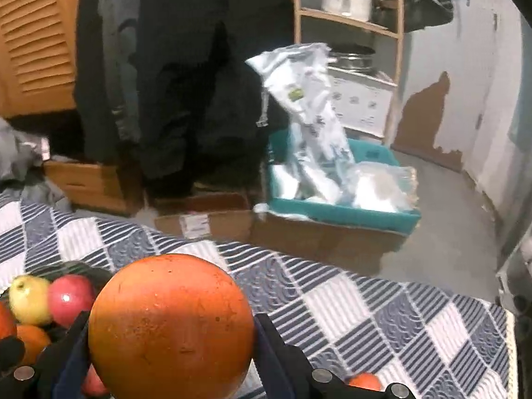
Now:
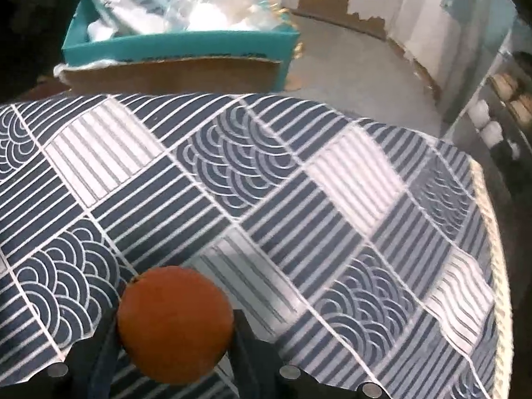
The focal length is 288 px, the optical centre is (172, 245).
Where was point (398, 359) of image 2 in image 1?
out of view
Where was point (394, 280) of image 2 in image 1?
[456, 386]
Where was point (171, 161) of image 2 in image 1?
[372, 320]
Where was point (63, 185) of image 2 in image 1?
[317, 325]
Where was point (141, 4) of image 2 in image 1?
[322, 166]
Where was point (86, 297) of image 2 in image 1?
hidden
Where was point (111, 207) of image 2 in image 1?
[343, 343]
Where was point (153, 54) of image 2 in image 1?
[332, 219]
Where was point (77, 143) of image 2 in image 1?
[326, 300]
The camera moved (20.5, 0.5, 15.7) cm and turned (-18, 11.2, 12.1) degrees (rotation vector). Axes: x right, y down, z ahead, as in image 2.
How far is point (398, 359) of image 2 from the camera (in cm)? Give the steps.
Match in image 1: out of view, so can't triangulate
Estimated depth ~ 14.3 cm
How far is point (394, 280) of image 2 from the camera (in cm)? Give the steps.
Match in image 1: (456, 386)
Lens distortion: too large to triangulate
Estimated depth ~ 16.6 cm
